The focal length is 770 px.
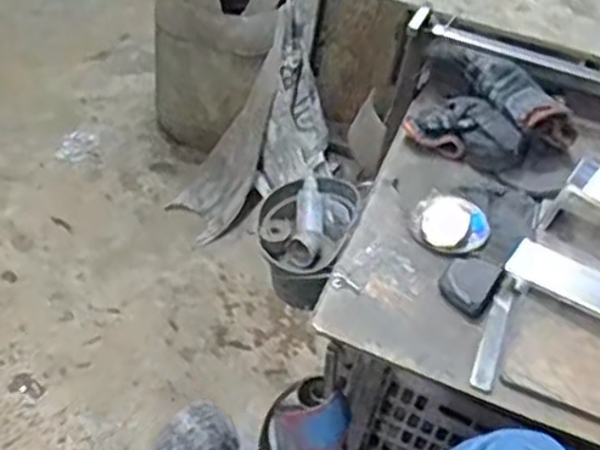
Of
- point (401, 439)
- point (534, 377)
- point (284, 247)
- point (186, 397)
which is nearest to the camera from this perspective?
point (534, 377)

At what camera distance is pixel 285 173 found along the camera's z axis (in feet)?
5.477

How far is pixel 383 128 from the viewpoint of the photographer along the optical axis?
3.684ft

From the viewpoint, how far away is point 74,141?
1.820 metres

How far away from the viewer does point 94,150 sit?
5.967 ft

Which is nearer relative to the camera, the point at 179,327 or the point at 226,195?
the point at 179,327

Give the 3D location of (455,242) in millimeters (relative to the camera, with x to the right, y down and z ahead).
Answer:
(165, 19, 824)

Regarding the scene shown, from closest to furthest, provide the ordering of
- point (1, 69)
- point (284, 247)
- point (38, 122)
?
point (284, 247)
point (38, 122)
point (1, 69)

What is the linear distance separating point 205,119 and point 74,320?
1.746ft

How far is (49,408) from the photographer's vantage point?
4.375 ft

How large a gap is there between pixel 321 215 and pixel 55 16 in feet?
5.657

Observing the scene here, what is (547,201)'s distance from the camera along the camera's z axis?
34.89 inches

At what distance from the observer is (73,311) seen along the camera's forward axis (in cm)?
148.8

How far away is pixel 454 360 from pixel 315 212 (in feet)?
0.817

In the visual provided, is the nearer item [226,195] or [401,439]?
[401,439]

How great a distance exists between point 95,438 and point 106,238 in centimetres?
47.3

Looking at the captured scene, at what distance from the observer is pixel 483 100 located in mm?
920

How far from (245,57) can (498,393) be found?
3.383ft

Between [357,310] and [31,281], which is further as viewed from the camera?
[31,281]

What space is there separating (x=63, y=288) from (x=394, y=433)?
30.82 inches

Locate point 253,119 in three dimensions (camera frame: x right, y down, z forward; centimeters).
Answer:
(-9.7, -22.1, 162.2)

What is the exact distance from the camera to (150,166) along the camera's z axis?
5.882 feet

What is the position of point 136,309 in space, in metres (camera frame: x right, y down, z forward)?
(-0.321, 0.166, 1.511)
